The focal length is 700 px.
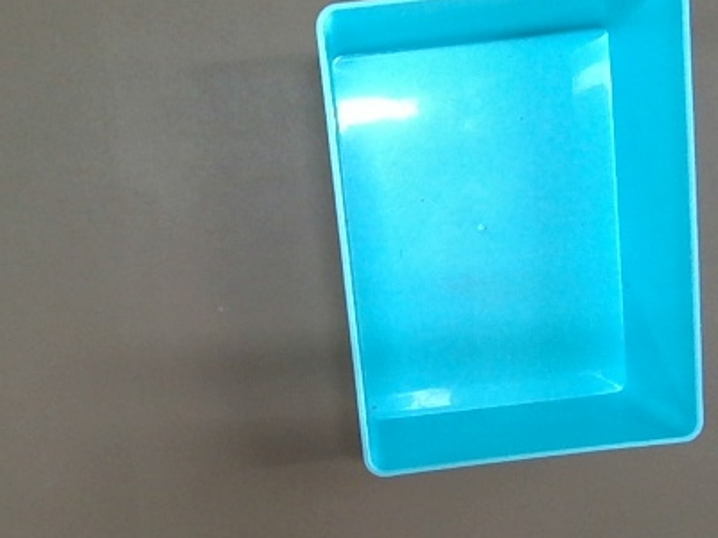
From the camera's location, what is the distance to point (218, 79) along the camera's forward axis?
549mm

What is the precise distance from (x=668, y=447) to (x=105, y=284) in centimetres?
49.1

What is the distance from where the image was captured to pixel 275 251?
0.561 m

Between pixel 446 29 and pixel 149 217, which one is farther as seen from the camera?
pixel 149 217

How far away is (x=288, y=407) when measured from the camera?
22.49 inches

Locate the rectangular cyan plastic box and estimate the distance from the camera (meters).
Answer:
(674, 205), 0.499 meters

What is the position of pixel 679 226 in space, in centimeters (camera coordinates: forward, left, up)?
(49.4, -22.0, 2.8)

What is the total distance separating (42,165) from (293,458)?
0.314 meters

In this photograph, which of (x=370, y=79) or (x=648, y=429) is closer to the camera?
(x=648, y=429)

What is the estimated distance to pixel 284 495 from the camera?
0.576m

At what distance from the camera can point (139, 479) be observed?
568 mm

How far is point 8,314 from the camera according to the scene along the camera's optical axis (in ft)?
1.811

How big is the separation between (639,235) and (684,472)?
0.214 m

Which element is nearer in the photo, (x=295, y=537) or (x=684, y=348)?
(x=684, y=348)

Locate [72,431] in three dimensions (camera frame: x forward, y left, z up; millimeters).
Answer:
(562, 241, -136)

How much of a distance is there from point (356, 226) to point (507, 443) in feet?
0.666

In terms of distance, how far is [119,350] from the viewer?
56.0 cm

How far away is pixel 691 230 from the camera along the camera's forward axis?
18.94 inches
